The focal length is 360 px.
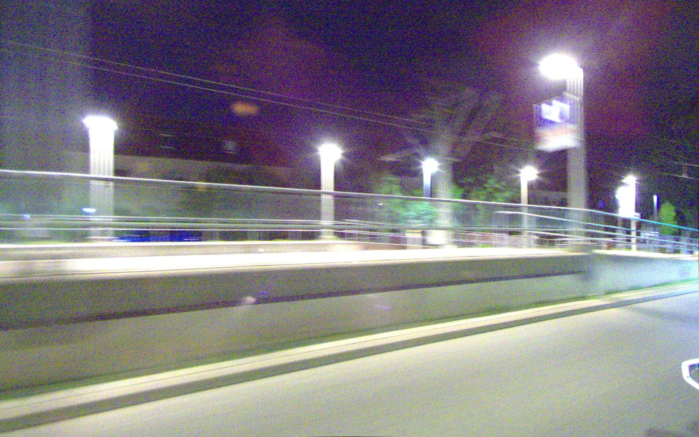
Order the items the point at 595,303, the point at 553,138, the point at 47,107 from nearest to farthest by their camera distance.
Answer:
the point at 47,107, the point at 595,303, the point at 553,138

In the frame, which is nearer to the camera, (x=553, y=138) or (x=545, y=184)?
(x=553, y=138)

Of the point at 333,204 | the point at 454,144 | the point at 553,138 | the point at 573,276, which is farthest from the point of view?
the point at 333,204

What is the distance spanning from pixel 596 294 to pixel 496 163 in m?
21.1

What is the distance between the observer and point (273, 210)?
20.6 metres

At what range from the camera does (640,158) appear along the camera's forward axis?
36672mm

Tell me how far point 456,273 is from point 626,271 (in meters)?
5.67

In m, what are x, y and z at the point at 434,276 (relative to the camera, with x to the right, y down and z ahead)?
(1.23, 0.79, 5.34)

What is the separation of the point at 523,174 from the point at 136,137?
28753mm

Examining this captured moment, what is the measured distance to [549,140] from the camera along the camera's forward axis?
8.20 metres

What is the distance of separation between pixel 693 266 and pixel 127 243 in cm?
1690

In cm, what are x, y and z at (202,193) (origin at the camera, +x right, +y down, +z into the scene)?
(-847, -148, 2025)

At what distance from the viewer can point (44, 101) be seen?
3.21 meters

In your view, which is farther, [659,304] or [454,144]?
[454,144]

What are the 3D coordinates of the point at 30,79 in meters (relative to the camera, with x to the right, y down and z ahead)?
(-2.88, -1.22, 3.21)

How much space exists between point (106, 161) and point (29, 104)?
24445mm

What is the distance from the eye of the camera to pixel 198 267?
371 centimetres

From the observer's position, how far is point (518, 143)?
89.1 ft

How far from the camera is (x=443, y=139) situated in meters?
12.3

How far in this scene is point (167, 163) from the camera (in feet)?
82.9

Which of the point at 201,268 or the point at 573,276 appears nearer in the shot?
the point at 201,268

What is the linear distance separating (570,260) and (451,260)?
3.26 metres

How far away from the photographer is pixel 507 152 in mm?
28850
